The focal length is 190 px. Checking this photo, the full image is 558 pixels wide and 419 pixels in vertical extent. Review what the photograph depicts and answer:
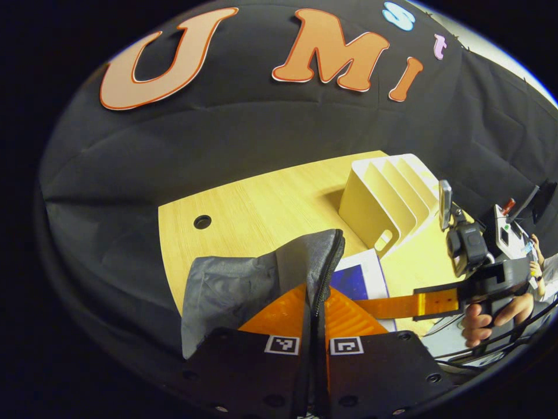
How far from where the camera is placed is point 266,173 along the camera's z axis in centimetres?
68.8

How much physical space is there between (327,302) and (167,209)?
623 mm

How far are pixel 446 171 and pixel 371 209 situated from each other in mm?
960

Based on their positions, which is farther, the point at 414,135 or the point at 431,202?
the point at 414,135

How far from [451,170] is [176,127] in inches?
54.76

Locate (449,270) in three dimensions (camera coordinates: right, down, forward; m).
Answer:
(0.551, 0.231, 0.386)

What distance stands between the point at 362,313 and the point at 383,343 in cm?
3.6

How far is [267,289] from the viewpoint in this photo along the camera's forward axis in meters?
0.36

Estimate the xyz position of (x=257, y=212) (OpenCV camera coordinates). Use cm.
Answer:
(-6.6, 1.1, 55.6)

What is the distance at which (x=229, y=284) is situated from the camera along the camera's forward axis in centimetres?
36.2

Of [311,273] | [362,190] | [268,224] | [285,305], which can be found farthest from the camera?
[268,224]

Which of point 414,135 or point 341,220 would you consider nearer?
point 341,220

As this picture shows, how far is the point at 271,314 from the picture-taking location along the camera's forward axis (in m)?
0.09

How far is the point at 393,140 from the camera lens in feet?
2.61

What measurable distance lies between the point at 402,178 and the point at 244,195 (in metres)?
0.50

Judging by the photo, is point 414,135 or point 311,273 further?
point 414,135

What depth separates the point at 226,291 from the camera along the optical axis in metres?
0.35

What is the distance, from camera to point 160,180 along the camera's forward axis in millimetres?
493

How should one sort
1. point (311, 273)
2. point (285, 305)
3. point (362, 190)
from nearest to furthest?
point (285, 305) < point (311, 273) < point (362, 190)

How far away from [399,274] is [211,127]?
2.249 ft

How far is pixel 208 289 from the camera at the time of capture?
347 mm

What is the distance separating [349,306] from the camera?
95 mm

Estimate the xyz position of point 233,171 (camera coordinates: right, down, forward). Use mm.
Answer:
(-157, -144, 612)
